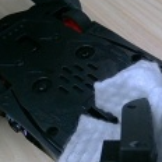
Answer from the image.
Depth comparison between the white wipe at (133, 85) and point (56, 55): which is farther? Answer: Point (56, 55)
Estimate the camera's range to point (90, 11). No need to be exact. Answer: 23 centimetres
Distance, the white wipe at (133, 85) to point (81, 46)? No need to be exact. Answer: 7 centimetres
